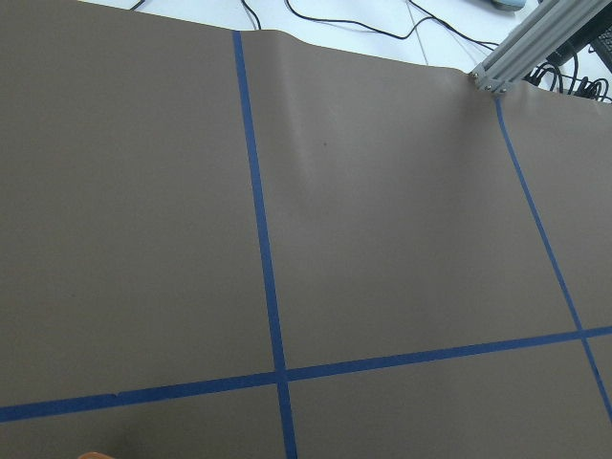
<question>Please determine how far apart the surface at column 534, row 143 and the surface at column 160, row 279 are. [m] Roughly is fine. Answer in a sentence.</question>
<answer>The distance of the surface at column 534, row 143 from the surface at column 160, row 279 is about 0.58 m.</answer>
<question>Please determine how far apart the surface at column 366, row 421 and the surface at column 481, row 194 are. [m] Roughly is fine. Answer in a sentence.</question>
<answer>The distance of the surface at column 366, row 421 from the surface at column 481, row 194 is about 0.33 m.</answer>
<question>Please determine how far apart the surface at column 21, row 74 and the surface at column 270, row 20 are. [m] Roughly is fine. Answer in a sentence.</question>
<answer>The distance of the surface at column 21, row 74 from the surface at column 270, row 20 is about 0.42 m.</answer>
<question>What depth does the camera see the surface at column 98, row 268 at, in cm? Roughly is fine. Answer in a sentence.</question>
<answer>Measured from the camera, the surface at column 98, row 268 is 37 cm away.</answer>
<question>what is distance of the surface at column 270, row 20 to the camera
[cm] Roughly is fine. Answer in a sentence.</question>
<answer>The surface at column 270, row 20 has a depth from the camera of 71 cm.</answer>
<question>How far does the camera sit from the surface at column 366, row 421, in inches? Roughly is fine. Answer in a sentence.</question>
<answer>The estimated depth of the surface at column 366, row 421 from the camera is 16 in.</answer>
